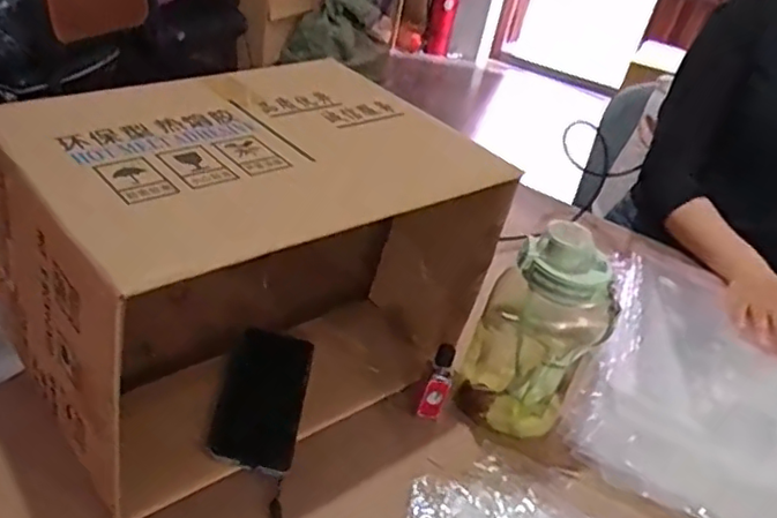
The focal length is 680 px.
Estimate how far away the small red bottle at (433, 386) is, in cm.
67.2
